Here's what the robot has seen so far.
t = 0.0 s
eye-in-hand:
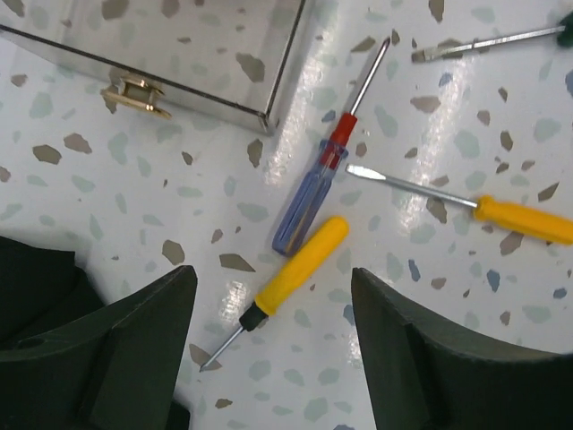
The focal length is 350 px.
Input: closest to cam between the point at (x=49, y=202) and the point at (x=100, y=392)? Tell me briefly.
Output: The point at (x=100, y=392), by the look of it.
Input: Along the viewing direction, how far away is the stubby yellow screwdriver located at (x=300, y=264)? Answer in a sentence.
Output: The stubby yellow screwdriver located at (x=300, y=264) sits about 23.1 centimetres away.
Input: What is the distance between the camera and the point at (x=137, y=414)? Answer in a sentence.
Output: The depth is 9.2 centimetres.
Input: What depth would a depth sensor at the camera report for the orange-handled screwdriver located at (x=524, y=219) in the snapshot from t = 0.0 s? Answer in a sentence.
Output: Its depth is about 23.2 centimetres.
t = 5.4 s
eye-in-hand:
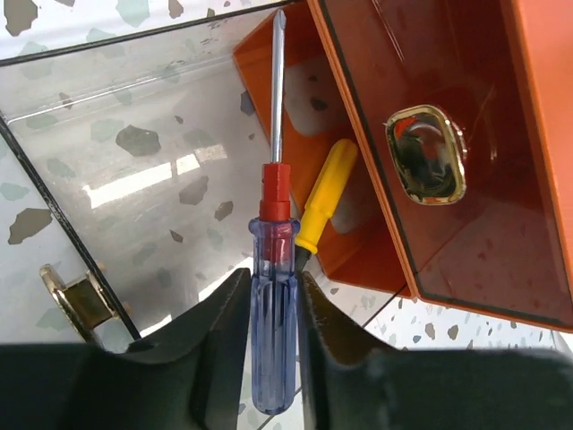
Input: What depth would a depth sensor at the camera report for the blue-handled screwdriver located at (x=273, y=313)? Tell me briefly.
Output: Roughly 12.9 centimetres.
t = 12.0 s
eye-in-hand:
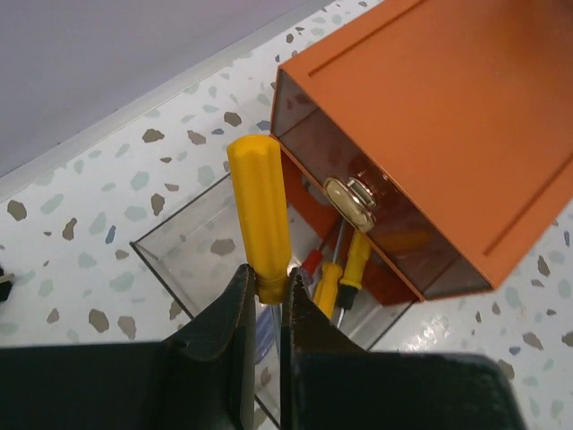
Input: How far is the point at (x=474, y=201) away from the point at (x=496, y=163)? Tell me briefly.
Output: Roughly 3.0 centimetres.
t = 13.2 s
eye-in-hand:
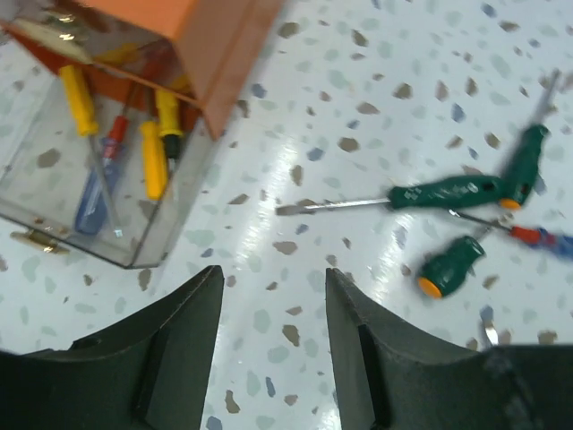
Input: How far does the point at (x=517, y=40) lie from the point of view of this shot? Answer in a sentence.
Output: I'd say 35.1 centimetres.
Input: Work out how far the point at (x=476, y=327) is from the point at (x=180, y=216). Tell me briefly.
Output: Roughly 27.8 centimetres.
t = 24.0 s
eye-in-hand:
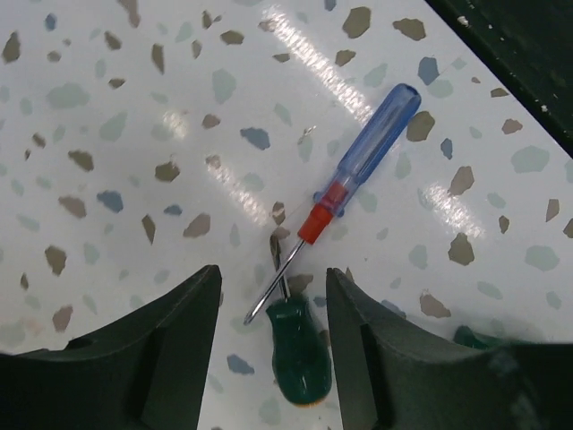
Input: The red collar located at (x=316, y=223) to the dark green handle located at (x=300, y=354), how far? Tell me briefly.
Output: Around 7.4 centimetres.
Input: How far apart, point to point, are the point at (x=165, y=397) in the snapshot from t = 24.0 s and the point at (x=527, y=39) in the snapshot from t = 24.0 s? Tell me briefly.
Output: Close to 24.0 centimetres.
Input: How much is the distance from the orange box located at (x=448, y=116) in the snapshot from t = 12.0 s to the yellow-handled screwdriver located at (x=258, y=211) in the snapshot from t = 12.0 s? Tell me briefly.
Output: Estimated: 13.9 centimetres.
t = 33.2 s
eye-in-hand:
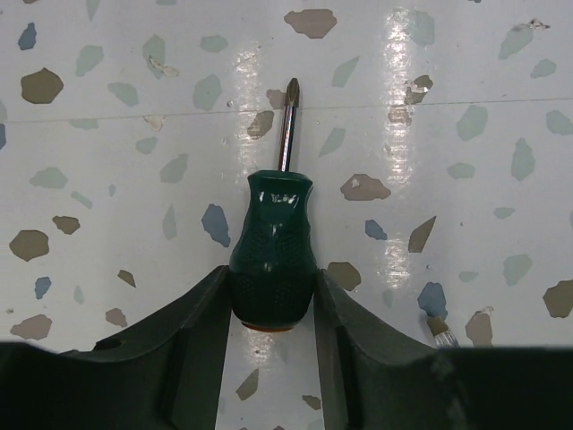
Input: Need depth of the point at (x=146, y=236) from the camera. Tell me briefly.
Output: Maybe 15.7 centimetres.
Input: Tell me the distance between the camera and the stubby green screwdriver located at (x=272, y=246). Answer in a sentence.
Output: I'd estimate 12.8 centimetres.
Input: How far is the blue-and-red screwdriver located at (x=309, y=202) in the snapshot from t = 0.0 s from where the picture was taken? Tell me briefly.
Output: Approximately 23.5 centimetres.
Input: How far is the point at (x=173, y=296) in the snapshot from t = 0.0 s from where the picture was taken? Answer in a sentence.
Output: That's 12.0 centimetres.
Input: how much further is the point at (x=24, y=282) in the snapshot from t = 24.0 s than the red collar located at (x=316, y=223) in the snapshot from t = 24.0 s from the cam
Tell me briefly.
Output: Just about 3.7 centimetres.
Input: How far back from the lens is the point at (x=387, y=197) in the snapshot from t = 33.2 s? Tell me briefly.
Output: About 15.1 centimetres.
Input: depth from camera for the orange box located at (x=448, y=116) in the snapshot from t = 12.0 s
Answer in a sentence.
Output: It's 19.9 centimetres away.
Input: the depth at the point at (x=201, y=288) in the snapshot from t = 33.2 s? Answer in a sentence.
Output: The camera is 11.3 centimetres from the point at (x=201, y=288) in the snapshot from t = 33.2 s.
